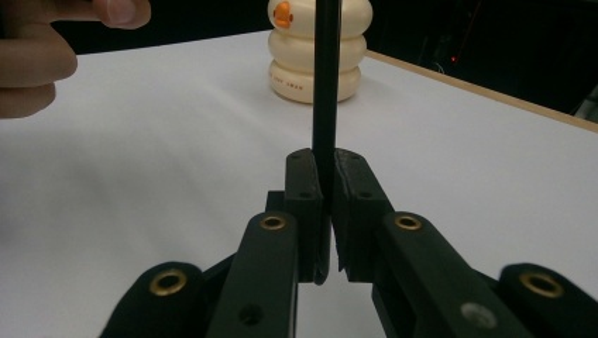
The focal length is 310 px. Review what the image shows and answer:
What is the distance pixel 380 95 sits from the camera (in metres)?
0.352

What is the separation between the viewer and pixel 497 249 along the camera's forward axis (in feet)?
0.584

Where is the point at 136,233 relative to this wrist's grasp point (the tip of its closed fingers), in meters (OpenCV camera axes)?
(-0.100, 0.030, 0.059)

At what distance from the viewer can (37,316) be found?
0.432ft

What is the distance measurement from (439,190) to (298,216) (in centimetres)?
17.5

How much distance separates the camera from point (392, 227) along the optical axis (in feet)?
0.228

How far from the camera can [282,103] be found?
31.8cm

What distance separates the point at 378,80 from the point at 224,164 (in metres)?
0.248

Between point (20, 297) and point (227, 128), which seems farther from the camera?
point (227, 128)

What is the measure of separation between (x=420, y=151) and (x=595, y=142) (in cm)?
18.1

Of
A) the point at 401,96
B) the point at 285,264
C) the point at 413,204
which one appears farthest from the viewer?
the point at 401,96

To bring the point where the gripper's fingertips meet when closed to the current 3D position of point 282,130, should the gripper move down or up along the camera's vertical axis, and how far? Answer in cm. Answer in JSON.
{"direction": "up", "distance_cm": 4.1}

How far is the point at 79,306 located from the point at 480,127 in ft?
1.114

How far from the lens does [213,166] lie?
0.224 meters

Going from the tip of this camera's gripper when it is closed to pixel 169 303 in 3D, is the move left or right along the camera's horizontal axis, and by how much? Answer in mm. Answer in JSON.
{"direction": "left", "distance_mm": 29}

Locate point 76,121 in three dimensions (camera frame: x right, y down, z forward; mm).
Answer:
(-191, -40, 262)

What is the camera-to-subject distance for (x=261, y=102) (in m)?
0.318

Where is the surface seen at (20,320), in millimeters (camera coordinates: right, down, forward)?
(-118, 65, 130)

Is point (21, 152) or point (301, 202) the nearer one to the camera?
point (301, 202)

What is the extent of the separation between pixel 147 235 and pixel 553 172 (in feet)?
0.992

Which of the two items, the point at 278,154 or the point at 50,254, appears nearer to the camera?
the point at 50,254

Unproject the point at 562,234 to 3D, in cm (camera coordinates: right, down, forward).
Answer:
(16.6, 4.1, 19.1)

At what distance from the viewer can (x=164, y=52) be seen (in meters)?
0.423

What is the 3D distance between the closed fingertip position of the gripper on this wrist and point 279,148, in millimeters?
141

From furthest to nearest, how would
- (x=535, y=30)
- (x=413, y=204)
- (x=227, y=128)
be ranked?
(x=535, y=30) > (x=227, y=128) > (x=413, y=204)

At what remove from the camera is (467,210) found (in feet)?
0.668

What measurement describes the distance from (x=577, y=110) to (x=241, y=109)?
1.538 m
